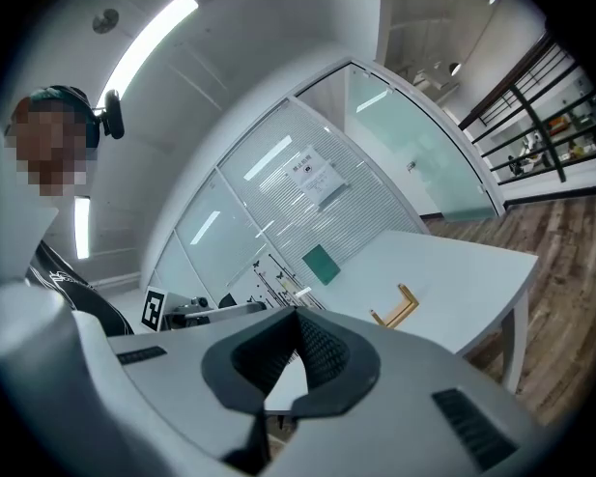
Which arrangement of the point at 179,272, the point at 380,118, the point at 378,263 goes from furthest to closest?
the point at 179,272
the point at 380,118
the point at 378,263

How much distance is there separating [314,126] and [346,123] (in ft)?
5.132

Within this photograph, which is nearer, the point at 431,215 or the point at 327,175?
the point at 327,175

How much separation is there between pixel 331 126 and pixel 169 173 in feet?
7.942

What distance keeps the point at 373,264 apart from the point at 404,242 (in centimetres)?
18.6

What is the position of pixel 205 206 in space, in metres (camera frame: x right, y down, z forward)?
(-1.104, -0.383, 1.554)

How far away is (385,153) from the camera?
1909mm

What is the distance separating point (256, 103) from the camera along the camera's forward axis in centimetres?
132.1

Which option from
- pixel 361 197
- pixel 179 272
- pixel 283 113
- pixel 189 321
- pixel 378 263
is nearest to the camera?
pixel 189 321

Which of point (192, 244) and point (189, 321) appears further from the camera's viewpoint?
point (192, 244)

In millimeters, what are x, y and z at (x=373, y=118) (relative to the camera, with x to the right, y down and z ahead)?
(1058, -1700, 1568)

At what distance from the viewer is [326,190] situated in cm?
118.1

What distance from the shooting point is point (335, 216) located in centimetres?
118.3

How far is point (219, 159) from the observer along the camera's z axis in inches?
56.38

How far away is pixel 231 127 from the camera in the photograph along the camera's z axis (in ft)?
4.677

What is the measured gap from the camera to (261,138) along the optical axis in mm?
1319

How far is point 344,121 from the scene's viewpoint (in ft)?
7.114

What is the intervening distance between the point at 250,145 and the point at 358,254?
1.499 meters

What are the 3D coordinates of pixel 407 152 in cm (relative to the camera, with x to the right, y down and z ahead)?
(148.4, -118.0, 153.2)

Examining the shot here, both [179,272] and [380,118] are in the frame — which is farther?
[179,272]

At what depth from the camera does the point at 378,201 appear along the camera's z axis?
42.71 inches

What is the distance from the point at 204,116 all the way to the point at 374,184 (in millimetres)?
2402

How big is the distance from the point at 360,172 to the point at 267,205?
882 mm
